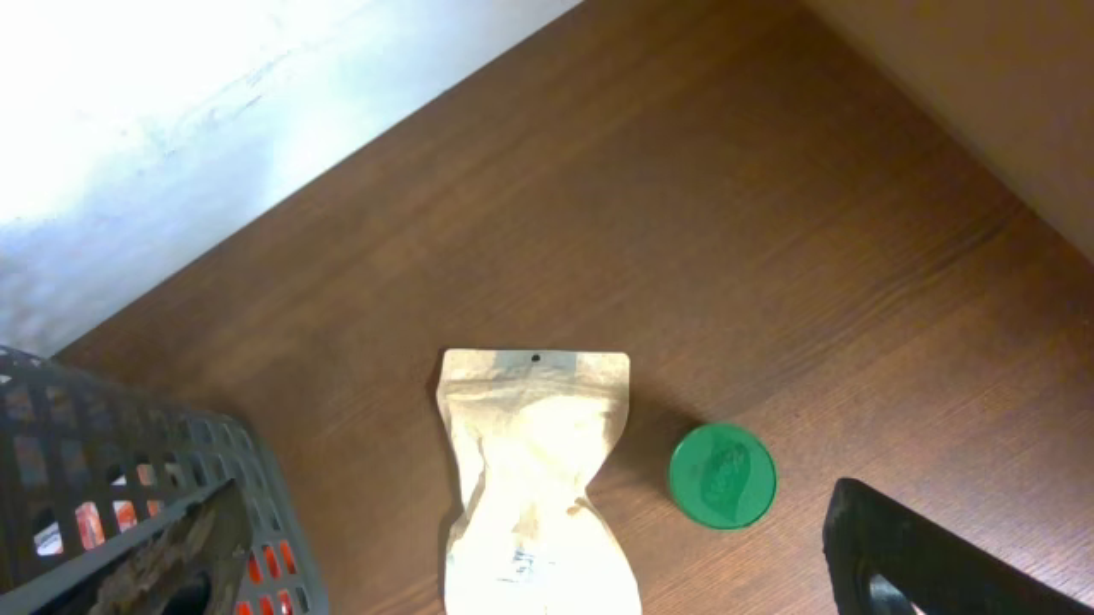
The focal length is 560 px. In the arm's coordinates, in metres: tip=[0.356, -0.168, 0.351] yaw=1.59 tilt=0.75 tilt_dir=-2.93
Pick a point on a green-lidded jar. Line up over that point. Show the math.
Green-lidded jar: pixel (723, 477)
Spot straight below the gripper: (623, 485)
Gap right in the picture ≈ 0.066 m
Gap up in the picture ≈ 0.006 m
Picture right, in the arm's axes = (cos(yaw), sin(yaw)) = (cos(1.59), sin(1.59)) = (-0.019, 1.000)
Picture up, in the arm's axes = (-sin(yaw), cos(yaw)) = (-1.000, -0.019)
Move = gap right × picture right + gap up × picture up = 0.066 × (-0.019, 1.000) + 0.006 × (-1.000, -0.019) = (-0.007, 0.066) m
Goal = tip + move = (0.356, -0.168) + (-0.007, 0.066) = (0.349, -0.102) m
Length of the move = √((-0.007)² + 0.066²) = 0.066 m
Lined up already (within 0.02 m)? 0.066 ≥ 0.02, so no
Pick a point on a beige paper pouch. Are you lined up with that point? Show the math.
Beige paper pouch: pixel (534, 402)
Spot straight below the gripper: (623, 485)
Gap right in the picture ≈ -0.066 m
Gap up in the picture ≈ 0.061 m
Picture right, in the arm's axes = (cos(yaw), sin(yaw)) = (cos(1.59), sin(1.59)) = (-0.019, 1.000)
Picture up, in the arm's axes = (-sin(yaw), cos(yaw)) = (-1.000, -0.019)
Move = gap right × picture right + gap up × picture up = -0.066 × (-0.019, 1.000) + 0.061 × (-1.000, -0.019) = (-0.060, -0.067) m
Goal = tip + move = (0.356, -0.168) + (-0.060, -0.067) = (0.296, -0.235) m
Length of the move = √((-0.060)² + (-0.067)²) = 0.090 m
Lined up (within 0.02 m)? 0.090 ≥ 0.02, so no
